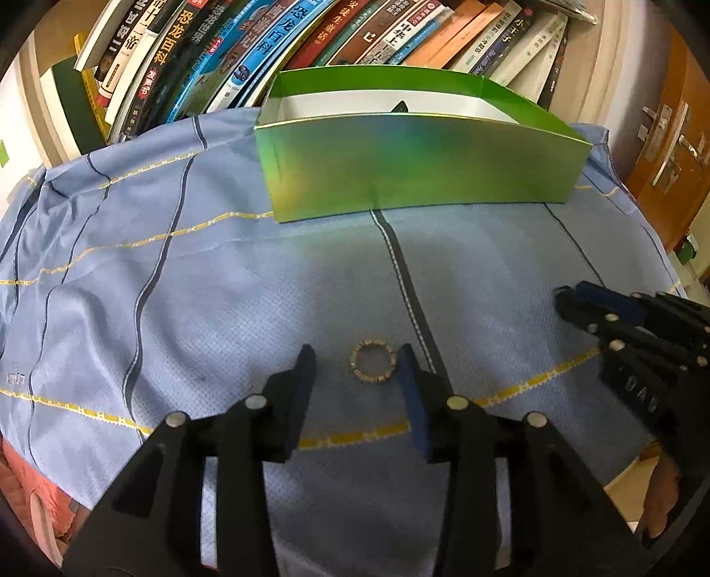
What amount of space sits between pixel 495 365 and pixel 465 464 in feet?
0.287

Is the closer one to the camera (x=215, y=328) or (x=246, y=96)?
(x=215, y=328)

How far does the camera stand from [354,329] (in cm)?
13.9

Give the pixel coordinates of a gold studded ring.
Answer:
(372, 364)

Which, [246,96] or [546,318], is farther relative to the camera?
[246,96]

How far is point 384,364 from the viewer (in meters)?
0.129

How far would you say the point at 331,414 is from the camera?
114 mm

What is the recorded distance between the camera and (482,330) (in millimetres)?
139

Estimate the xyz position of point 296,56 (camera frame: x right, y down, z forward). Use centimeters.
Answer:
(-7.0, -27.1, 23.8)

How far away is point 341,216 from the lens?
0.188 metres

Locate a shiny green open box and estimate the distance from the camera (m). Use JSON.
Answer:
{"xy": [422, 177], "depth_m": 0.171}

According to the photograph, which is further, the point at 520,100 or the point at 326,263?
the point at 520,100

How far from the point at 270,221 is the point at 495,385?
177 mm

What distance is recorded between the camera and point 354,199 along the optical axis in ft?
0.586

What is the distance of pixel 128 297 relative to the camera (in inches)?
5.62

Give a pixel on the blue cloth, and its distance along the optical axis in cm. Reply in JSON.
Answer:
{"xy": [221, 289], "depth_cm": 15.2}

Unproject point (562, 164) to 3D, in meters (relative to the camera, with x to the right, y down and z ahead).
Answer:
(0.181, -0.103, 0.170)

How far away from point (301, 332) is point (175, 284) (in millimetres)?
97

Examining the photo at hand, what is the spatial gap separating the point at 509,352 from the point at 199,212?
0.809 ft

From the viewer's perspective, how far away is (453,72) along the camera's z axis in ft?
0.863

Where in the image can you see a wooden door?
(674, 147)
